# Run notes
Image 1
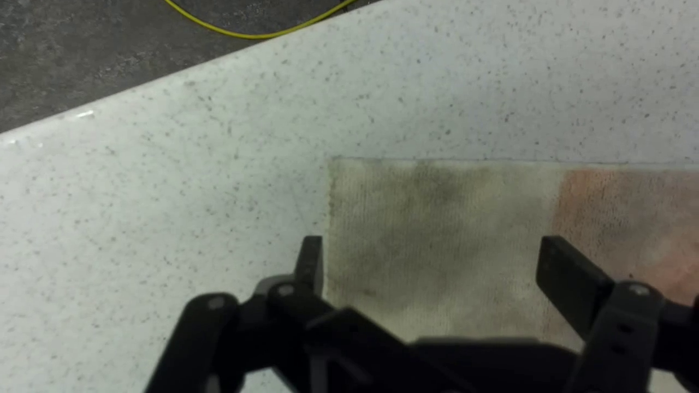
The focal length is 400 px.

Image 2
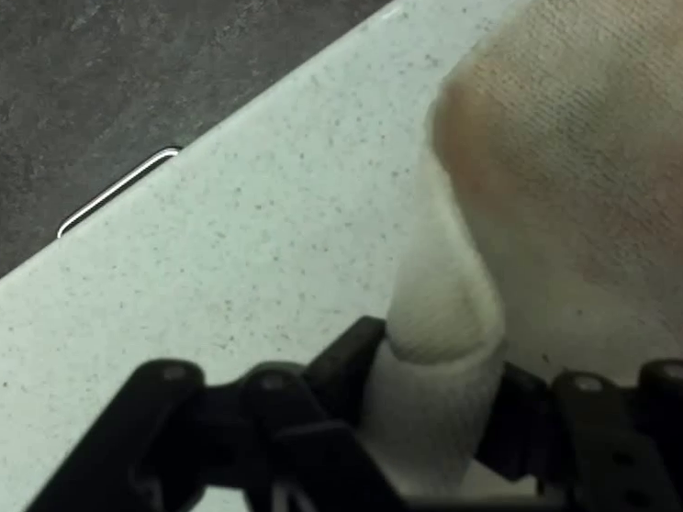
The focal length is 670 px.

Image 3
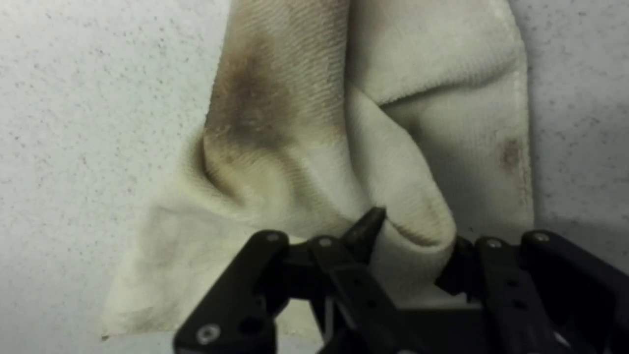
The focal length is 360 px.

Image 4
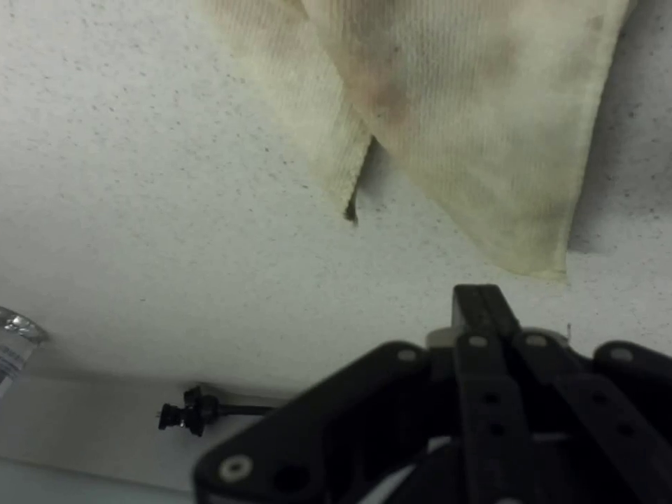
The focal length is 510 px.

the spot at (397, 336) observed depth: 38.3 cm
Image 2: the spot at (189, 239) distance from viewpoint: 25.9 cm
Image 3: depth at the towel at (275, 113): 15.3 cm
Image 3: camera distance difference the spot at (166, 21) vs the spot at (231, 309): 8.3 cm
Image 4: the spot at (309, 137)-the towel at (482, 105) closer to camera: the towel at (482, 105)
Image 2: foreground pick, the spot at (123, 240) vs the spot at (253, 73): the spot at (123, 240)
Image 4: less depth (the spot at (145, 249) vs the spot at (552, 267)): the spot at (552, 267)
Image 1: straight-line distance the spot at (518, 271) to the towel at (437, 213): 6.0 cm
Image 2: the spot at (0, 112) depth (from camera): 128.2 cm
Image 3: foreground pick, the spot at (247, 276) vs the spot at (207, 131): the spot at (247, 276)
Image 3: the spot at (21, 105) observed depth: 21.8 cm
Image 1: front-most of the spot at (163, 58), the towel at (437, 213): the towel at (437, 213)
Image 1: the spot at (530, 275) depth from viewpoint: 22.7 cm
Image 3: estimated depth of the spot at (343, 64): 14.5 cm
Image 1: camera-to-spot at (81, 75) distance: 100.1 cm
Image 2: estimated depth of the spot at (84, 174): 128.9 cm
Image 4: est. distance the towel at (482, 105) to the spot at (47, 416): 70.3 cm
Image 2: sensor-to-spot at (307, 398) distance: 12.0 cm
